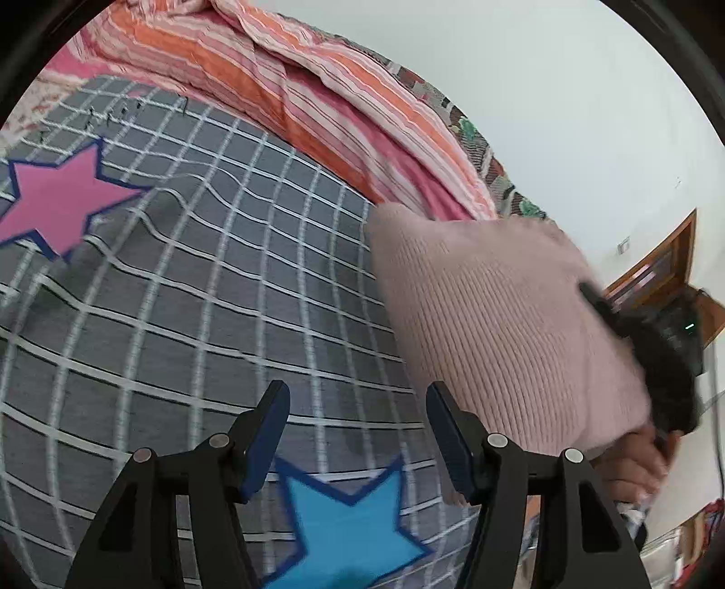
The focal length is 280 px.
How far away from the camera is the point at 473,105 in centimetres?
49.1

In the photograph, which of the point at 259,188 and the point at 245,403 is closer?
the point at 245,403

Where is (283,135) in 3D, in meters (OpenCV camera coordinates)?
(-0.113, -0.270, 0.345)

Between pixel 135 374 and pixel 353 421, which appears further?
pixel 353 421

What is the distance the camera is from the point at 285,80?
0.29 m

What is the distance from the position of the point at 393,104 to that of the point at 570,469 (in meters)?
0.48

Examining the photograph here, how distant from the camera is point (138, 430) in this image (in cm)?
10.1

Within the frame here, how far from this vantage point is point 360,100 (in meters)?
0.32

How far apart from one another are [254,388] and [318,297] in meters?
0.12

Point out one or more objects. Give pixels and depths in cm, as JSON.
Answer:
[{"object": "bed", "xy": [190, 290], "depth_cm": 16.7}]

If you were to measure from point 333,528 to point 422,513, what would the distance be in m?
0.09

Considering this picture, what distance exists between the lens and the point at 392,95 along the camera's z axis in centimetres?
34.9

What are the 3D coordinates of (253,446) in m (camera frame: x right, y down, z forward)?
(-0.032, 0.040, 0.073)

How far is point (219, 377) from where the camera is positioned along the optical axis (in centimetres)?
15.1

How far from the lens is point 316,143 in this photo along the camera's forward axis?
0.36 meters

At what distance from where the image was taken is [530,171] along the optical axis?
1.956ft

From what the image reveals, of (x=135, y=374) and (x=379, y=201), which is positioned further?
(x=379, y=201)

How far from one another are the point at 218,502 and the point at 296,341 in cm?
16.5
